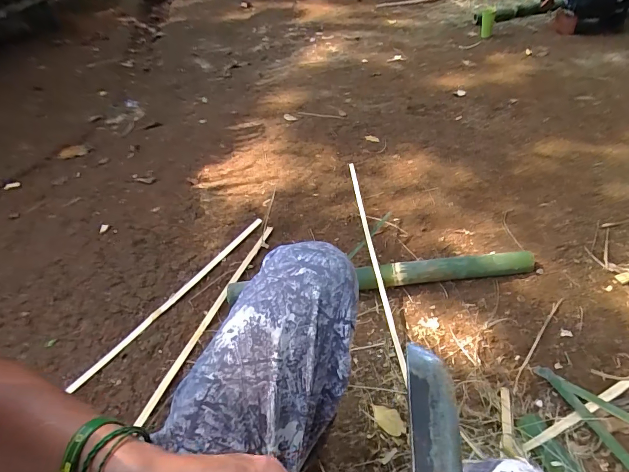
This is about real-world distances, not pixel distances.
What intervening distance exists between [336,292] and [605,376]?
64.7 centimetres

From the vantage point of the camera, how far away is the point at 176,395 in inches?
16.97

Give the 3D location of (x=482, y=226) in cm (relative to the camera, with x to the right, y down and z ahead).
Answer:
(49.4, -2.7, 101.8)

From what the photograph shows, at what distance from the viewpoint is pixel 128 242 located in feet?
4.034

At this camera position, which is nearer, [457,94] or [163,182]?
[163,182]

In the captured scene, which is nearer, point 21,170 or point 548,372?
point 548,372

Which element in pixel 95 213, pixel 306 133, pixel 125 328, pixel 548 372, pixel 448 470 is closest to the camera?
pixel 448 470

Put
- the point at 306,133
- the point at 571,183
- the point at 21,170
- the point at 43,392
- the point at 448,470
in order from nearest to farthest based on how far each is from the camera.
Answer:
the point at 448,470, the point at 43,392, the point at 571,183, the point at 306,133, the point at 21,170

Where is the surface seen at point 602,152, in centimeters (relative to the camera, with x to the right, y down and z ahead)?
(101.1, -29.5, 118.2)

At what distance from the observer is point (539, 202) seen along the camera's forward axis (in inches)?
41.11

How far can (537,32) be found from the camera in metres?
2.230

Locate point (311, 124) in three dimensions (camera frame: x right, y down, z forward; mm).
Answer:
(-5, -498, 1637)

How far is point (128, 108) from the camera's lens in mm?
2121

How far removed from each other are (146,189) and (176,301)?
26.41 inches

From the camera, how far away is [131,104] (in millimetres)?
2166

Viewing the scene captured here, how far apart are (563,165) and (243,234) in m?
1.087

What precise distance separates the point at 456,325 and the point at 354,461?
1.189 ft

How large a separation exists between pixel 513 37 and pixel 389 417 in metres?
2.470

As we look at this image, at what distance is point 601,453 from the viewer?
0.583 m

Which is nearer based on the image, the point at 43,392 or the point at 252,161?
the point at 43,392

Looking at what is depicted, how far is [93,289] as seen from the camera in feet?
3.624

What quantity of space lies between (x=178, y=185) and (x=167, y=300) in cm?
60.6

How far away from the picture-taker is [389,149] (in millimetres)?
1407
